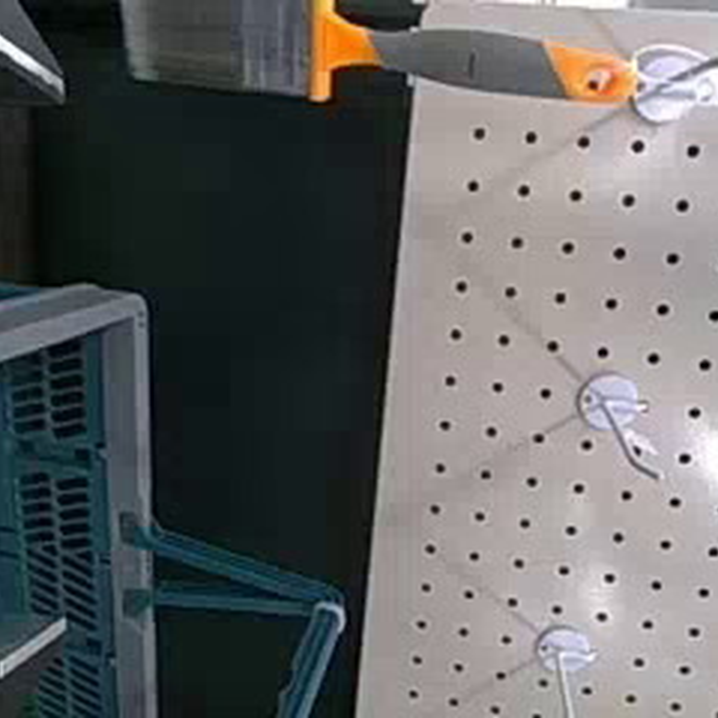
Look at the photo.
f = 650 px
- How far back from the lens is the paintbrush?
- 11.7 inches
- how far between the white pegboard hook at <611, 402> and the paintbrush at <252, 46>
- 10.8 inches
